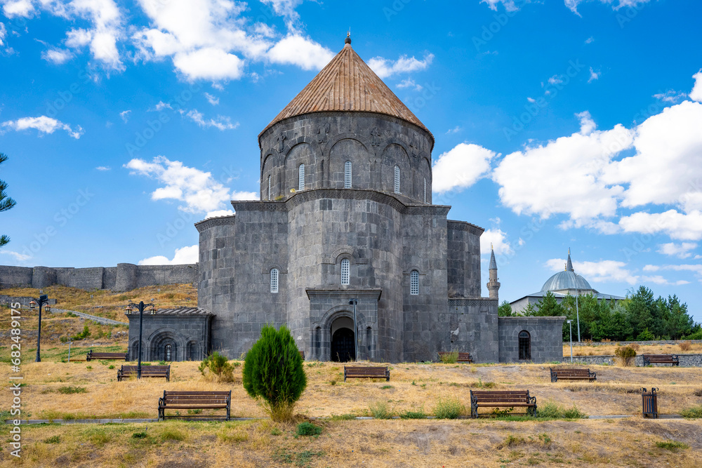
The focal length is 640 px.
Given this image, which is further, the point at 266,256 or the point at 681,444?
the point at 266,256

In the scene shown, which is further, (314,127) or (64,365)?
(314,127)

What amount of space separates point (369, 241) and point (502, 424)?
14.6 metres

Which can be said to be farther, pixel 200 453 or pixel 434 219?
pixel 434 219

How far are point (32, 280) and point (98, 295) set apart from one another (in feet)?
28.0

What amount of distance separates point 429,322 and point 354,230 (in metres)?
6.14

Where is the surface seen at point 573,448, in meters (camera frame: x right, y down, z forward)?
(5.00, 4.82, 14.41)

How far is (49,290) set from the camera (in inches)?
2692

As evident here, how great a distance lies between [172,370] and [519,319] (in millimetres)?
17692

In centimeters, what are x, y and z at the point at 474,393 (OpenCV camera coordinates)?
(329, 426, 1712)

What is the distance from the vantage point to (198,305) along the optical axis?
1321 inches

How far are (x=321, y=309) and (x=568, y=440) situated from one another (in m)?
14.5

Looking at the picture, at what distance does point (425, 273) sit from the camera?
105 feet

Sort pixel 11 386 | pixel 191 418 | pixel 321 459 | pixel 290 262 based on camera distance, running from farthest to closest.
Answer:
pixel 290 262
pixel 11 386
pixel 191 418
pixel 321 459

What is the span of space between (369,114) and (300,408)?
1845 cm

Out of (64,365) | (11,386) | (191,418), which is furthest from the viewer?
(64,365)

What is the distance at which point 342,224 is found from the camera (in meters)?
29.6

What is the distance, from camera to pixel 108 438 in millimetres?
14297

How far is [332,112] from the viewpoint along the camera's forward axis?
32375mm

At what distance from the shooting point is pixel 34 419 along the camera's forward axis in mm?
16406

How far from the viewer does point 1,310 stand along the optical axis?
189 ft

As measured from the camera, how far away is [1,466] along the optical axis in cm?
1302

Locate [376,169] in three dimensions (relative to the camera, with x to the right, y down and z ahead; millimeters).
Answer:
(1292, -3256, 32281)
